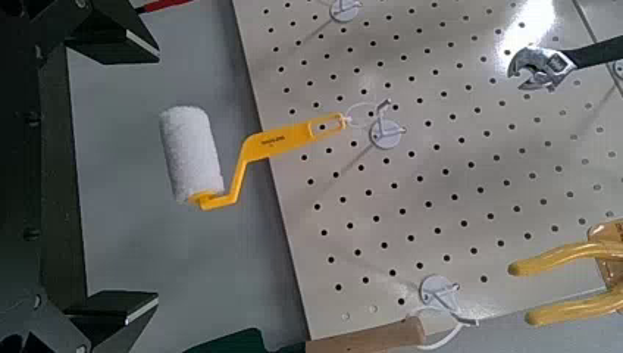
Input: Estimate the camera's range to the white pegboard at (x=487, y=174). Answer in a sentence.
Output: Seen from the camera, the white pegboard at (x=487, y=174) lies at a depth of 0.340 metres.
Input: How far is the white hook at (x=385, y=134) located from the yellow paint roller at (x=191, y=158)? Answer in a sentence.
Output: The direct distance between the white hook at (x=385, y=134) and the yellow paint roller at (x=191, y=158) works out to 0.207 metres.
